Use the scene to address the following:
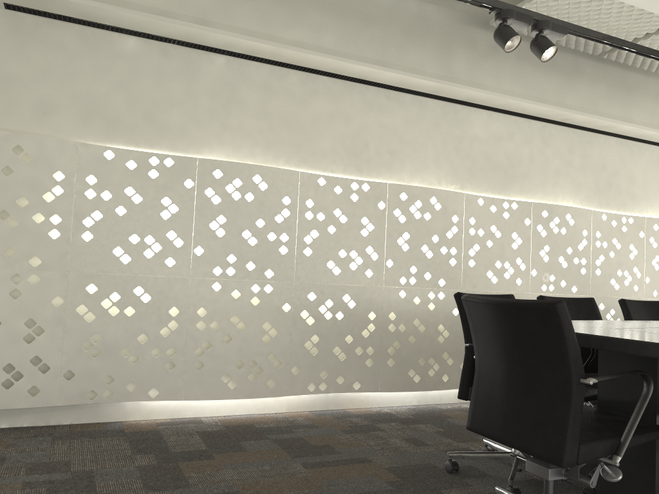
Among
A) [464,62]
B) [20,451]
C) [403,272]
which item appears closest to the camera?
[20,451]

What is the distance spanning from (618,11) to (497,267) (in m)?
1.74

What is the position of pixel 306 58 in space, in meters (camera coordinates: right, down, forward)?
(-0.13, -1.06, 3.22)

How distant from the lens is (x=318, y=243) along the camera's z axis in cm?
337

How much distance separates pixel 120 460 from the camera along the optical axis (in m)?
2.34

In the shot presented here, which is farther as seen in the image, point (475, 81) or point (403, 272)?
point (475, 81)

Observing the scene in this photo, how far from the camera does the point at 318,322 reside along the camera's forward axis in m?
3.36

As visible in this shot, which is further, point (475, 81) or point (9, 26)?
point (475, 81)

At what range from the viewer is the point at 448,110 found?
12.7 feet

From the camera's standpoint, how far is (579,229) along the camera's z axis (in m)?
4.25

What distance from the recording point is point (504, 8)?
104 inches

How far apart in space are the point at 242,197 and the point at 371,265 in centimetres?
90

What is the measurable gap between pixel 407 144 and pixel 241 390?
186 cm

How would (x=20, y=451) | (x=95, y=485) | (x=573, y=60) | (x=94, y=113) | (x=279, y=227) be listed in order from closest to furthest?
(x=95, y=485), (x=20, y=451), (x=94, y=113), (x=279, y=227), (x=573, y=60)

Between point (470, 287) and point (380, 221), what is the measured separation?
0.80 metres

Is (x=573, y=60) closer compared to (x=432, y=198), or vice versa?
(x=432, y=198)

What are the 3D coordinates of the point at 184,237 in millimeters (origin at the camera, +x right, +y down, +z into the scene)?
(-776, -50, 3051)

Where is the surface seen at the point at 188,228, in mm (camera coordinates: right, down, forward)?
(-755, -98, 3063)

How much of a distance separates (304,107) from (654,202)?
10.3 feet

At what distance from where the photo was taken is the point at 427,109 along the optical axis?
380cm

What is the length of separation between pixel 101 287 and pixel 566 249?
10.5ft

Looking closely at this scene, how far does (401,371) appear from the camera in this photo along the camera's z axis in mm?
3571

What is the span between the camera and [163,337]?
2990mm
